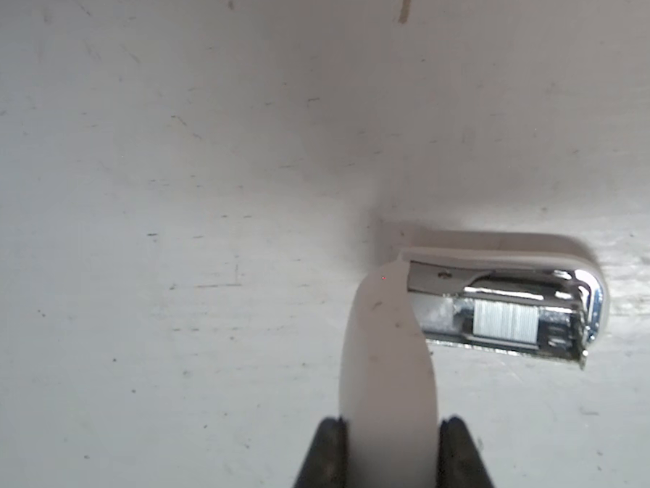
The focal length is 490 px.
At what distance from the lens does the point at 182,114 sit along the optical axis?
15.8 cm

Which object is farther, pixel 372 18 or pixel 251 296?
pixel 251 296

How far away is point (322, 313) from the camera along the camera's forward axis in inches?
6.59

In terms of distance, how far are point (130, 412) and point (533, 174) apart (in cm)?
17.6

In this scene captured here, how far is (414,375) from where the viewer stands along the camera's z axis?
0.097m

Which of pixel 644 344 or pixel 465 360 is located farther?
pixel 465 360

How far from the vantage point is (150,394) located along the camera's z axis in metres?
0.207

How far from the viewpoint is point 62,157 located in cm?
18.0

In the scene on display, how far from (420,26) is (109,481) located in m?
0.214

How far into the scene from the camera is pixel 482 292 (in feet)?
0.442

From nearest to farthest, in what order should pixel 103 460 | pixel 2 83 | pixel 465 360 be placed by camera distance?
pixel 465 360, pixel 2 83, pixel 103 460

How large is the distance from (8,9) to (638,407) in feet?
0.750

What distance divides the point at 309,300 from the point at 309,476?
0.277 ft

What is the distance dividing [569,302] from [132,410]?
0.169m

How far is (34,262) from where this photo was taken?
203 mm

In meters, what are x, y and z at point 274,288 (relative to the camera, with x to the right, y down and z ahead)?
(-0.016, 0.012, 0.170)

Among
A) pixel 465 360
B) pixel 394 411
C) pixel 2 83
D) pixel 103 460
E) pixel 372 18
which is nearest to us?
pixel 394 411

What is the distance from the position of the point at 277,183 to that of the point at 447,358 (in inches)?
2.91

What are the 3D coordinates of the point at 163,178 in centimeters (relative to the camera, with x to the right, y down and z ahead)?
(-5.2, -2.1, 16.9)

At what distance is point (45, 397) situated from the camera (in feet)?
0.751

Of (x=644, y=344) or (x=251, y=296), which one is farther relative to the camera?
(x=251, y=296)

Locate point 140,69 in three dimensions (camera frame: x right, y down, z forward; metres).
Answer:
(-0.057, -0.052, 0.157)

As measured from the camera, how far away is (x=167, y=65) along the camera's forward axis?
0.153 metres
